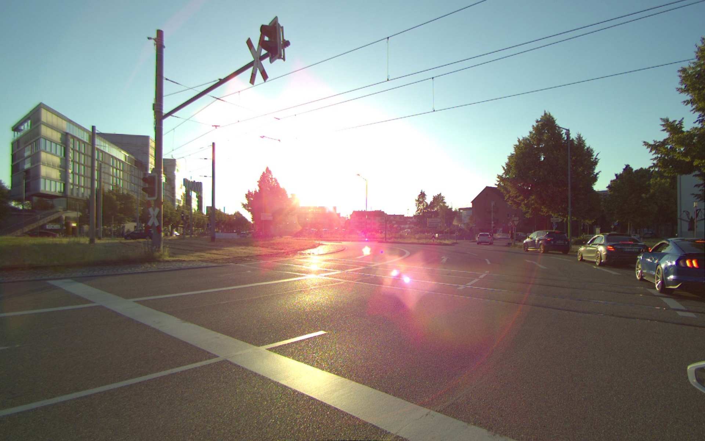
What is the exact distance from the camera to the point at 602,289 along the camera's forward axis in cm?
886

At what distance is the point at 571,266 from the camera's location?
1378cm

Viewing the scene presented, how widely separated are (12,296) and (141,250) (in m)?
6.28

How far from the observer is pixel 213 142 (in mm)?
32698

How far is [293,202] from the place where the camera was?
79620 millimetres

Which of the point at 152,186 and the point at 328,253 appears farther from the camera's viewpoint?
the point at 328,253

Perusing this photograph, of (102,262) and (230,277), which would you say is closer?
(230,277)

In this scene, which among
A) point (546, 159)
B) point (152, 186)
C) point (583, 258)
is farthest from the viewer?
point (546, 159)

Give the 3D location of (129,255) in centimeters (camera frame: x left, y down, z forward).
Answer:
(802, 111, 1285)

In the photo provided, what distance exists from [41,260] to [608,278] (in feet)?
56.5

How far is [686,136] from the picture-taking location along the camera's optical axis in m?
15.0

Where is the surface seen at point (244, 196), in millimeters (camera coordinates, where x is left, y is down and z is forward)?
(23935, -5487, 78378)

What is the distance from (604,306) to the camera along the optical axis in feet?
22.9

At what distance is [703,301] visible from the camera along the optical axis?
759 cm

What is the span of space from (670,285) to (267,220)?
249 ft

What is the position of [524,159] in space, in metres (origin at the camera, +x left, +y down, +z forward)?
(-15.79, -5.71, 33.64)

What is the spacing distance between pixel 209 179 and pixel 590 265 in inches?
1158

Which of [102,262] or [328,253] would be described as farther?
[328,253]

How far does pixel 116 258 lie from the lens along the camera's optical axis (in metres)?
12.3

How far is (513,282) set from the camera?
968 centimetres

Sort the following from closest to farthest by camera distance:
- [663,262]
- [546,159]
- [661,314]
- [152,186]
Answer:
[661,314] < [663,262] < [152,186] < [546,159]

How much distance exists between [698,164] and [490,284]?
13.1 m

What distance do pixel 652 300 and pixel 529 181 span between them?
2703cm
